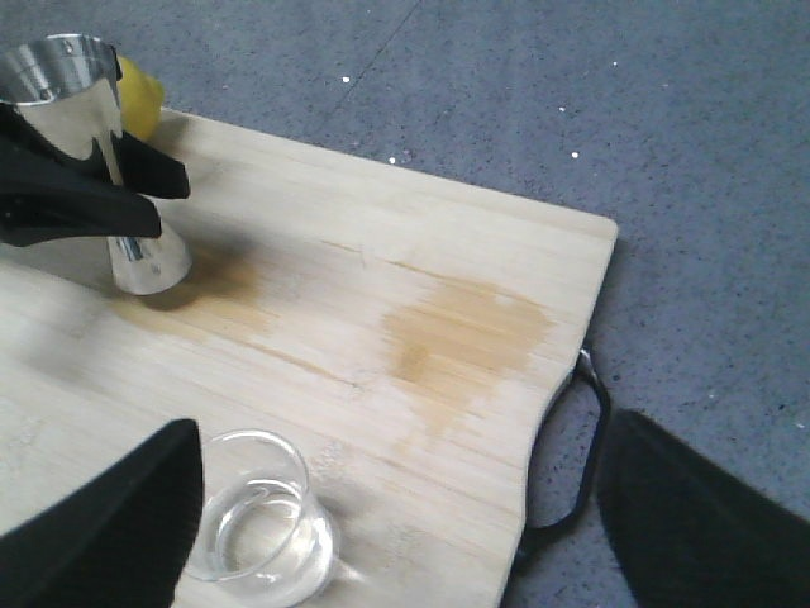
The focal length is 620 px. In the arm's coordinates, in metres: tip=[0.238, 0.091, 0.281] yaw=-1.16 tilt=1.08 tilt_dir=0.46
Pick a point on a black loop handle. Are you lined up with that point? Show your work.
Black loop handle: pixel (577, 469)
Spot straight below the gripper: below the image
Gap right in the image ≈ 0.060 m
Gap up in the image ≈ 0.068 m
Image right, in the arm's axes = (cos(yaw), sin(yaw)) = (cos(-1.16), sin(-1.16)) = (0.399, -0.917)
Image up, in the arm's axes = (-sin(yaw), cos(yaw)) = (0.917, 0.399)
Move = gap right × image right + gap up × image up = 0.060 × (0.399, -0.917) + 0.068 × (0.917, 0.399) = (0.086, -0.028) m
New position = tip + move = (0.238, 0.091) + (0.086, -0.028) = (0.324, 0.063) m
Length of the move = √(0.086² + (-0.028)²) = 0.090 m
Lined up (within 0.02 m)? 0.090 ≥ 0.02, so no
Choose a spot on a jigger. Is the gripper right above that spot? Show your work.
Jigger: pixel (141, 253)
Spot straight below the gripper: below the image
Gap right in the image ≈ -0.138 m
Gap up in the image ≈ 0.162 m
Image right, in the arm's axes = (cos(yaw), sin(yaw)) = (cos(-1.16), sin(-1.16)) = (0.399, -0.917)
Image up, in the arm's axes = (-sin(yaw), cos(yaw)) = (0.917, 0.399)
Move = gap right × image right + gap up × image up = -0.138 × (0.399, -0.917) + 0.162 × (0.917, 0.399) = (0.093, 0.191) m
New position = tip + move = (0.238, 0.091) + (0.093, 0.191) = (0.331, 0.282) m
Length of the move = √(0.093² + 0.191²) = 0.212 m
Lined up (within 0.02 m)? 0.212 ≥ 0.02, so no
